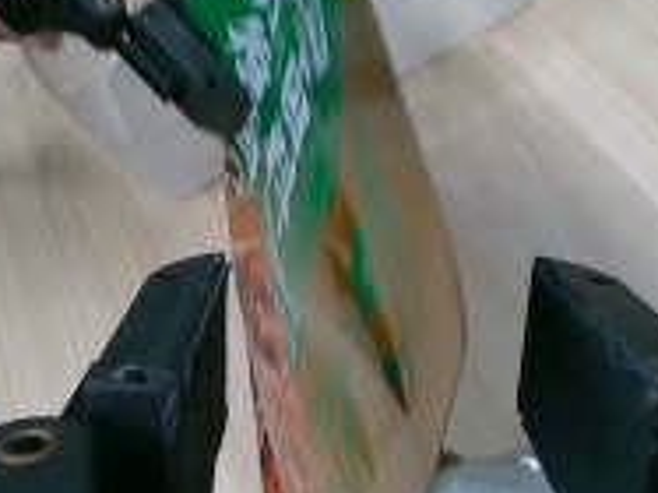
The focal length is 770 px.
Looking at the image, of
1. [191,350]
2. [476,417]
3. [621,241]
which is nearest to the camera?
[191,350]

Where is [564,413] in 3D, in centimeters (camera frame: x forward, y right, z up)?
(9.0, 2.7, -1.9)

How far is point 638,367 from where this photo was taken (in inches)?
2.95

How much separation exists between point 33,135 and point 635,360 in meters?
0.406

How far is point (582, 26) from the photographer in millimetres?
363

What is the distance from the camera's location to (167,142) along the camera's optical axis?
0.330m

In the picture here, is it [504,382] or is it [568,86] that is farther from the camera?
[568,86]

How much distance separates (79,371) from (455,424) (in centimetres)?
16.2

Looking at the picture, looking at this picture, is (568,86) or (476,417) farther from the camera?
(568,86)

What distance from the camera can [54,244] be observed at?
1.221ft

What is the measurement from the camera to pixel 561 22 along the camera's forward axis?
14.46 inches

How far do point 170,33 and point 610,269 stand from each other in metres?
0.182

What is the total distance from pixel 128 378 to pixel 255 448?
22.5cm

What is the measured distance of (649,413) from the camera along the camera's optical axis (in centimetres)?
7.1

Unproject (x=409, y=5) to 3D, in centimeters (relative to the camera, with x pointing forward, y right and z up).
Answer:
(33.9, 3.5, 10.6)

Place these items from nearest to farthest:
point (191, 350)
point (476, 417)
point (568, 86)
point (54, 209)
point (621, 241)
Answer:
point (191, 350), point (476, 417), point (621, 241), point (568, 86), point (54, 209)

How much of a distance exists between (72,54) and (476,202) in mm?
227

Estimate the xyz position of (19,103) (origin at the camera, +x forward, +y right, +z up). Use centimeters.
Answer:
(44.4, -18.2, 8.4)

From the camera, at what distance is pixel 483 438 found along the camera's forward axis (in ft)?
0.874

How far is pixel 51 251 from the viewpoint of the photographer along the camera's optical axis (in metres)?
0.370

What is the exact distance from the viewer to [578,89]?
342 millimetres

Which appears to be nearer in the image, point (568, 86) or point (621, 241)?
point (621, 241)

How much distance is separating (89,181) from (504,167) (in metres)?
0.208
